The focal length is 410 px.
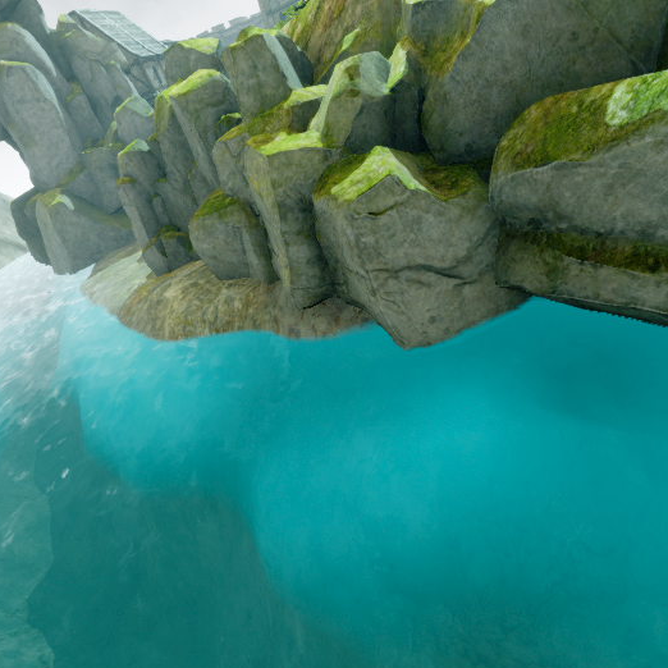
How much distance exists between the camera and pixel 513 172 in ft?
27.3

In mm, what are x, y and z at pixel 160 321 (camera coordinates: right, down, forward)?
(-7082, -469, 16476)

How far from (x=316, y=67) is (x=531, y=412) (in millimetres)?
12658

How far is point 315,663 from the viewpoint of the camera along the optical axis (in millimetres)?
10069

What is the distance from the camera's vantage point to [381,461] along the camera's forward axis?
9.55 metres

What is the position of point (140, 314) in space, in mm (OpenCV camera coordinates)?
(-8717, -862, 18126)

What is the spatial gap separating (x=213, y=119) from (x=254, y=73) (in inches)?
156

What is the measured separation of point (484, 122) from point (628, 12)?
2.82 meters

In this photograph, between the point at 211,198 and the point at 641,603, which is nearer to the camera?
the point at 641,603

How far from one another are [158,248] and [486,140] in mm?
16794

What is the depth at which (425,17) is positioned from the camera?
33.9 feet

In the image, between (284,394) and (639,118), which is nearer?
(639,118)

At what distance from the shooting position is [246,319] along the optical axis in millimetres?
14425

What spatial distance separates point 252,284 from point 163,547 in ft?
36.1

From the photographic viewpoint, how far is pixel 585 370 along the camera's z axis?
32.0ft

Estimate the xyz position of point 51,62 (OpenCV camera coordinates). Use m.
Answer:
(-23.72, -22.75, 34.43)

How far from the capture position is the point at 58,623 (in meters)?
15.7

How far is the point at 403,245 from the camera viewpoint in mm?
8956

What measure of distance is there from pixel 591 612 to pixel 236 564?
10840 millimetres

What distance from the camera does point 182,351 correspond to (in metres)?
15.5

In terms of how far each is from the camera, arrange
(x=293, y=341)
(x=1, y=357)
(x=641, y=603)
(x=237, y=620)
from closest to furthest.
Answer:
(x=641, y=603), (x=293, y=341), (x=237, y=620), (x=1, y=357)

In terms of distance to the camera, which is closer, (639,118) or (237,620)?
(639,118)

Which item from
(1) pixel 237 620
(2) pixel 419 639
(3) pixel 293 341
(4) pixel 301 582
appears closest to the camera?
(2) pixel 419 639
